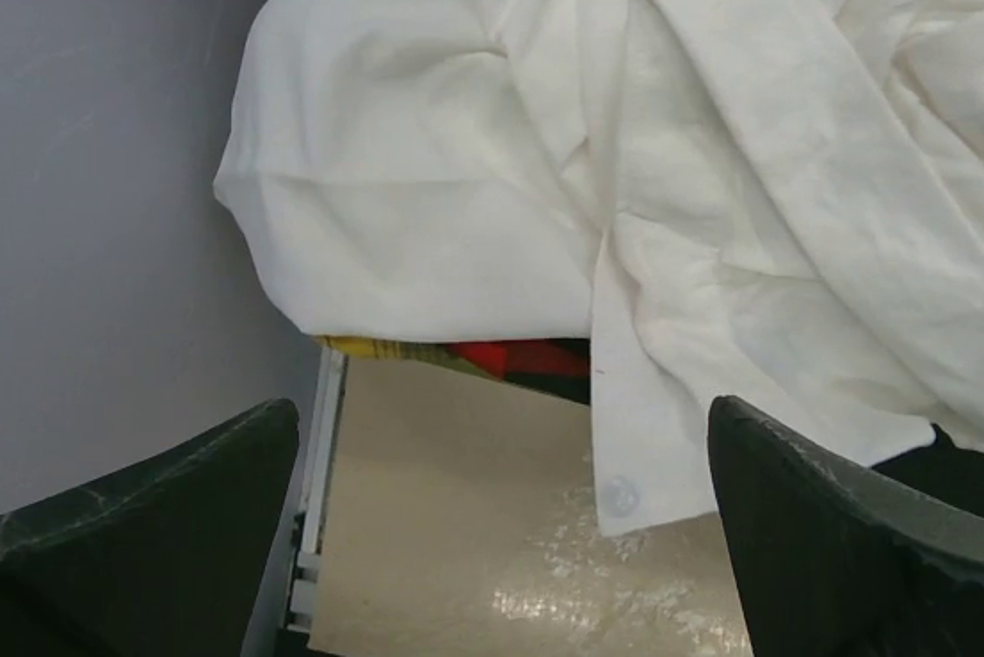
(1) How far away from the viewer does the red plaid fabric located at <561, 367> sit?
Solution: 0.251 m
